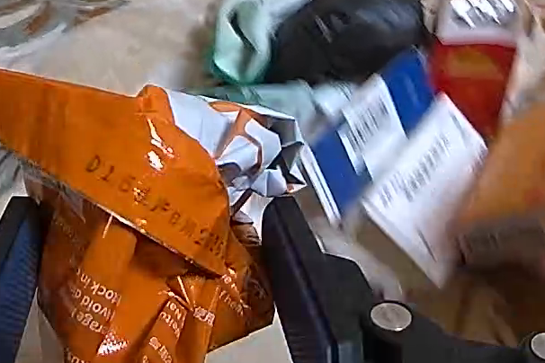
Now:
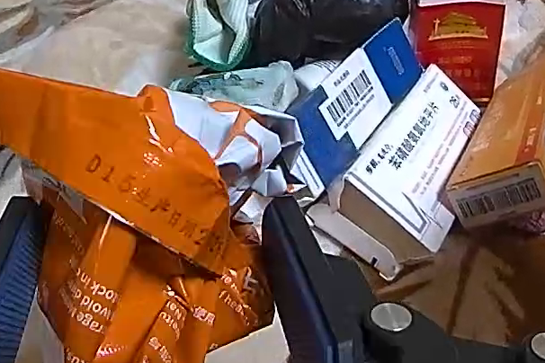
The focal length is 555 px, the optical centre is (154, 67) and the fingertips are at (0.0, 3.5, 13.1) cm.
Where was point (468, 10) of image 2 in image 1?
[485, 50]
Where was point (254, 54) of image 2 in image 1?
[272, 71]
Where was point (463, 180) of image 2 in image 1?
[470, 216]
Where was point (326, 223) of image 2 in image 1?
[340, 248]
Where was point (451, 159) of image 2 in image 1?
[460, 194]
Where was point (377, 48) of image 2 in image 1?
[394, 77]
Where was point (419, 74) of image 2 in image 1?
[431, 103]
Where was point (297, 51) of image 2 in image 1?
[315, 72]
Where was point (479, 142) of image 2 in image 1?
[487, 179]
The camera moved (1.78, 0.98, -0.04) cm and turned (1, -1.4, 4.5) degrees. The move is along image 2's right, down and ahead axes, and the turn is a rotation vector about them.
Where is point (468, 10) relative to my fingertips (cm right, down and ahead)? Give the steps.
Same point in image 1: (485, 50)
Lens distortion: too large to triangulate
Depth ≈ 25.9 cm
Right of the camera ≈ 16.6 cm
Down from the camera ≈ -3.1 cm
Offset = (right, down, depth) - fingertips = (16.6, -3.1, 25.9) - (0.0, 3.5, 13.1) = (16.6, -6.6, 12.8) cm
Would the fingertips close on that exact spot? no
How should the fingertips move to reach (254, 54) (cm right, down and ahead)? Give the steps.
Same point in image 1: (272, 71)
Lens distortion: small
Without the rotation = (272, 71) rotated by (-1, 1.4, -4.5) degrees = (287, 71)
Disparity in x = 287 - 254 = 33 px
Pixels from centre = 287 - 154 = 133 px
Depth = (focal length · move right - pixels from centre · move ahead) / disparity = (555 · 1.78 - 133 · (-0.04)) / 33 = (987.9 - (-5.32)) / 33 = 993.22 / 33 = 30.1 cm
Right of the camera = (x - centre x) · depth / focal length = (254 - 154) · 30.1 / 555 = 5.4 cm
Down from the camera = (y - centre y) · depth / focal length = (54 - 67) · 30.1 / 555 = -0.7 cm
Offset = (right, down, depth) - fingertips = (5.4, -0.7, 30.1) - (0.0, 3.5, 13.1) = (5.4, -4.2, 17.0) cm
Would the fingertips close on that exact spot? no
